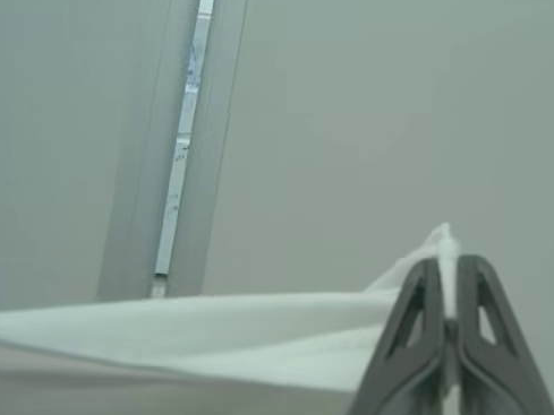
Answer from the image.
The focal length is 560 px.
Between the surface at <314, 183> and the surface at <372, 114>, the distance is 77 millimeters.
Between the surface at <223, 276> and the surface at <272, 94>, the distance is 159 millimeters.
Between the surface at <427, 120> and the surface at <60, 27>, the distance is 316 millimeters.
Looking through the camera, the surface at <223, 276> is about 490 millimeters away.
The surface at <346, 95> is at a depth of 486 millimeters.
The surface at <427, 120> sits 470 millimeters from the camera.
